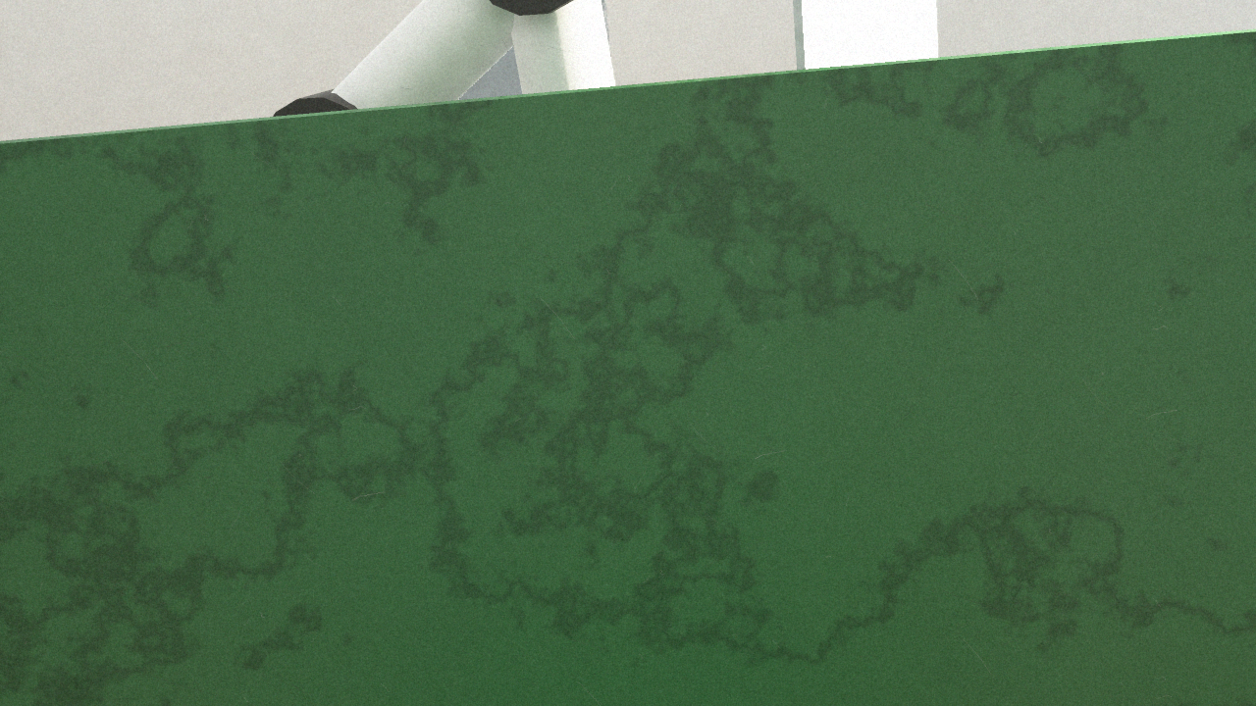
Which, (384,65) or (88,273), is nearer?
(88,273)

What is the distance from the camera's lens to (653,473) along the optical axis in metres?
1.03

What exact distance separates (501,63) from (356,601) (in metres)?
0.68

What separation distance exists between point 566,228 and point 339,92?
43.6 centimetres

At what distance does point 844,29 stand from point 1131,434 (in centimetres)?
45.4

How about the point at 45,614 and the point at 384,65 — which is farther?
the point at 384,65

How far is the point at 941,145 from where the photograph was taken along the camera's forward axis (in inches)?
39.17

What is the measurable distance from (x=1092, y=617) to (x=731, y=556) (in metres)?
0.24

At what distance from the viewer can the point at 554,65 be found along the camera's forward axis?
4.257 ft

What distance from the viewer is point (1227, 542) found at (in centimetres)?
106.7

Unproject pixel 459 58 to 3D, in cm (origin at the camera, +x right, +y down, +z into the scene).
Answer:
(-13.1, -23.0, 131.8)

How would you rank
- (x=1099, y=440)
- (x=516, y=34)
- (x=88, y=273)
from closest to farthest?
1. (x=88, y=273)
2. (x=1099, y=440)
3. (x=516, y=34)

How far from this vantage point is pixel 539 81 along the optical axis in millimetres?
1306

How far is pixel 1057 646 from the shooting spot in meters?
1.07

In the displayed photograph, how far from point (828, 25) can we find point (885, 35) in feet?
0.32

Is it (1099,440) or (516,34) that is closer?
(1099,440)

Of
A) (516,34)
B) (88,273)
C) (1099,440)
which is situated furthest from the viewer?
(516,34)

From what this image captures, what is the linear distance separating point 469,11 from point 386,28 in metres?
3.51

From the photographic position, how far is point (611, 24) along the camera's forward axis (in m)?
4.80

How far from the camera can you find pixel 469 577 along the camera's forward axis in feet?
3.38

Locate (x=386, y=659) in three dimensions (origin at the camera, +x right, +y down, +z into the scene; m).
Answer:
(-0.148, 0.188, 1.038)

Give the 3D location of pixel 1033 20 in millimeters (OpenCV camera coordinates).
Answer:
(1196, -982, 4987)

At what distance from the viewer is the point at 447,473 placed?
1015mm
